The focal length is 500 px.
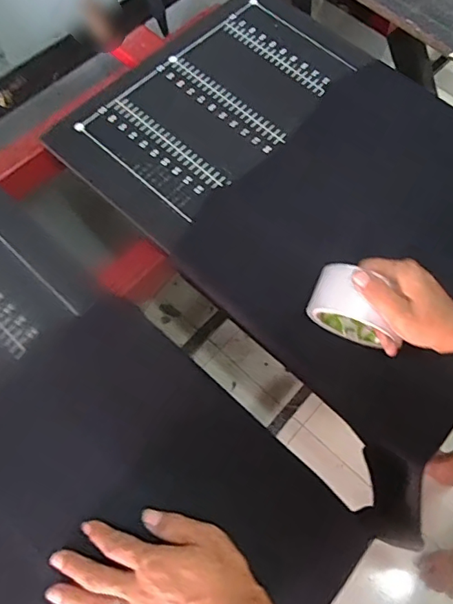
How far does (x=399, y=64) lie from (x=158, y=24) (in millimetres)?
474

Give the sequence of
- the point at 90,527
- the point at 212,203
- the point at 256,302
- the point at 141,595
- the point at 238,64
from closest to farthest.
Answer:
the point at 141,595, the point at 90,527, the point at 256,302, the point at 212,203, the point at 238,64

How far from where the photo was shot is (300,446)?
4.026 ft

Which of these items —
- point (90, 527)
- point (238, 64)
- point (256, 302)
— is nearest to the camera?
point (90, 527)

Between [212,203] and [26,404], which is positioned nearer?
[26,404]

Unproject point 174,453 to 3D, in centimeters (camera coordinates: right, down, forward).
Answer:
(-4.3, 14.3, 51.3)

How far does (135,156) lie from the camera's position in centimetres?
63.6

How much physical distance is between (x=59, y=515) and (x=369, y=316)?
335mm

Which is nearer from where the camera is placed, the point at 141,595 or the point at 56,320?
the point at 141,595

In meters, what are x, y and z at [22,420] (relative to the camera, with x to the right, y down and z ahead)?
(-0.188, 0.110, 0.539)

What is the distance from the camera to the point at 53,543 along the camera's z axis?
19.54 inches

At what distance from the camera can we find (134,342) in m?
0.56

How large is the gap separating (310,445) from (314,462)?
39 mm

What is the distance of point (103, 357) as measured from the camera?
1.803 ft

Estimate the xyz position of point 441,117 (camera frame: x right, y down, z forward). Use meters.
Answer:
(0.277, -0.239, 0.580)

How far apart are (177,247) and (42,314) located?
0.509 ft

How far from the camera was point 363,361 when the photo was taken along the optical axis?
1.706 feet

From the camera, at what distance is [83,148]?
0.65 m

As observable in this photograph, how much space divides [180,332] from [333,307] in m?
0.95

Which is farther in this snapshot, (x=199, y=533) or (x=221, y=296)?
(x=221, y=296)

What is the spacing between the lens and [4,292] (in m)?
0.59

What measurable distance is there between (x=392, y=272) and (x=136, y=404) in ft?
0.94

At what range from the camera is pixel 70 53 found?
2.206 ft
